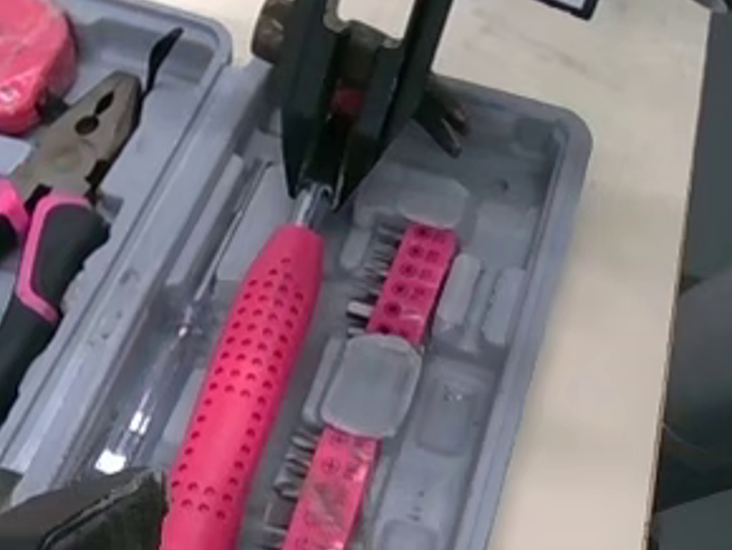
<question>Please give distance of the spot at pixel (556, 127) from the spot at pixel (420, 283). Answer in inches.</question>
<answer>3.2in.</answer>
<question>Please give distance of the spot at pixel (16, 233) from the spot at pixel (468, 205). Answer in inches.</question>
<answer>5.5in.</answer>
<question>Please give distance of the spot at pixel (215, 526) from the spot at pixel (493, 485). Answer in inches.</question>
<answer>3.0in.</answer>
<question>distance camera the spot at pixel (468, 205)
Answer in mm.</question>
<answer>329mm.</answer>
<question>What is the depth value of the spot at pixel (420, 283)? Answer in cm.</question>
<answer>30.1cm.</answer>
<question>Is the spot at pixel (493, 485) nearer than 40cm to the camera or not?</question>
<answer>Yes.</answer>
